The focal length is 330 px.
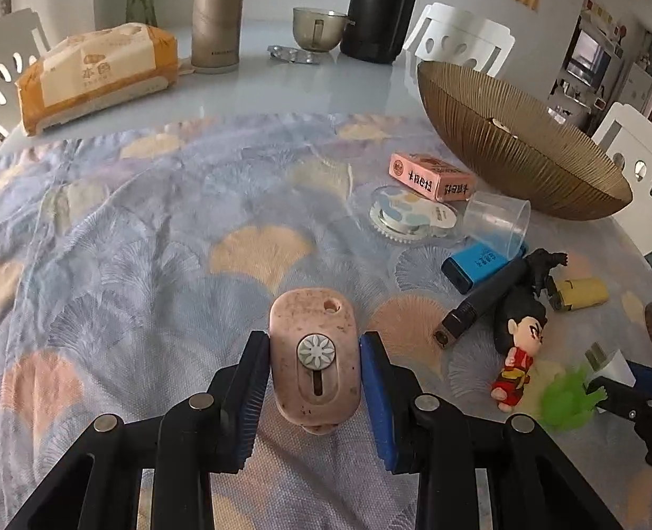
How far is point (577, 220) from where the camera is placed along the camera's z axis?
230 millimetres

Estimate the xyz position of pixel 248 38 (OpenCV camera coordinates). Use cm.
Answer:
(-15.5, -46.5, 53.8)

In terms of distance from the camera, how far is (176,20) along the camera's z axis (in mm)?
640

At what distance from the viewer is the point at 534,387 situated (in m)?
0.149

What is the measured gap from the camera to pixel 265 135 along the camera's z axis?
0.857 ft

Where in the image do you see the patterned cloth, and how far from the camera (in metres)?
(104, 248), 0.157 metres

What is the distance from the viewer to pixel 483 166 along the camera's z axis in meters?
0.233

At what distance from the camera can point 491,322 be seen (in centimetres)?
17.5

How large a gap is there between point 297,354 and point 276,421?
0.118 ft

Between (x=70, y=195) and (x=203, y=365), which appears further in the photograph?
(x=70, y=195)

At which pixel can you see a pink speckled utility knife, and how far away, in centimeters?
(314, 359), 10.9 centimeters

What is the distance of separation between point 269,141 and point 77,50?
0.841 feet

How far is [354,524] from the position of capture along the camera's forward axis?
97 mm

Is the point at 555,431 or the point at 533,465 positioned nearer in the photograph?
the point at 533,465

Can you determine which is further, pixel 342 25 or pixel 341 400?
pixel 342 25

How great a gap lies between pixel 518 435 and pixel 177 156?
0.260 metres

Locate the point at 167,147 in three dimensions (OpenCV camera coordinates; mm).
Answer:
(-128, -95, 230)

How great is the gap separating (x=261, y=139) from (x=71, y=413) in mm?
239

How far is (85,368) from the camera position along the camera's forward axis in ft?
0.372
